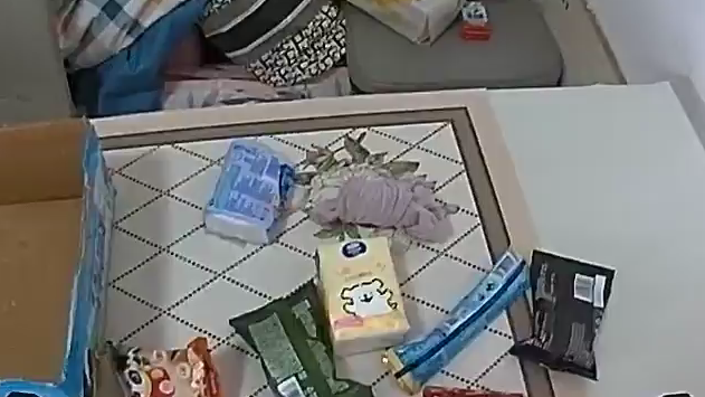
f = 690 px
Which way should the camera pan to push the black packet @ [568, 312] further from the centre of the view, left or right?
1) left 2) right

1) left

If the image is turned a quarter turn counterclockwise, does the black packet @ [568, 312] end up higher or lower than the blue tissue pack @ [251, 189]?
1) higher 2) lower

1) higher

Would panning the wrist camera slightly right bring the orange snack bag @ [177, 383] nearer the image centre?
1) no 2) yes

1) no

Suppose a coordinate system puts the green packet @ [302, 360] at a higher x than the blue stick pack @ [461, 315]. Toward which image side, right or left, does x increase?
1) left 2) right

1) left

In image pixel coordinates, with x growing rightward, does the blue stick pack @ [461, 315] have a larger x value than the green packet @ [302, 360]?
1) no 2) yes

2) yes

